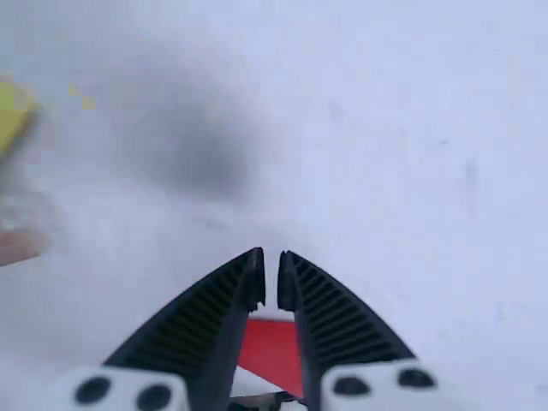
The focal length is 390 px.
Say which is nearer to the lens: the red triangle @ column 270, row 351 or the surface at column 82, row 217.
The surface at column 82, row 217 is nearer.
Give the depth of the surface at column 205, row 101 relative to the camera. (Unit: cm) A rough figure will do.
Around 12 centimeters.
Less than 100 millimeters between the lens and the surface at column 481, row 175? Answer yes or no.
no
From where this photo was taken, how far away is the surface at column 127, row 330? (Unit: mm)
It's roughly 208 millimeters from the lens.
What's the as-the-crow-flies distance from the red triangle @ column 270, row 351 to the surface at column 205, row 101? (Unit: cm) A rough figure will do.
Roughly 14 centimeters.
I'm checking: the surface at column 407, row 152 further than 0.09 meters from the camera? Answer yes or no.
yes
